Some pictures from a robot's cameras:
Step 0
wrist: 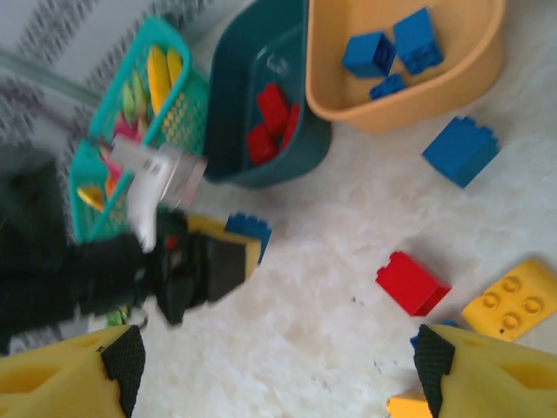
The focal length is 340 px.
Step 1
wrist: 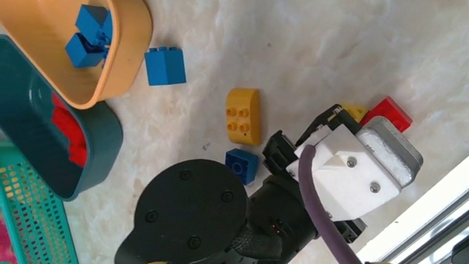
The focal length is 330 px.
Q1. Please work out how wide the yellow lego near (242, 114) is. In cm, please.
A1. 3.8 cm

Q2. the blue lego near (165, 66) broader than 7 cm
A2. no

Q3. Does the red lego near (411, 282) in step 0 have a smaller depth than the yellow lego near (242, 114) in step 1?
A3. yes

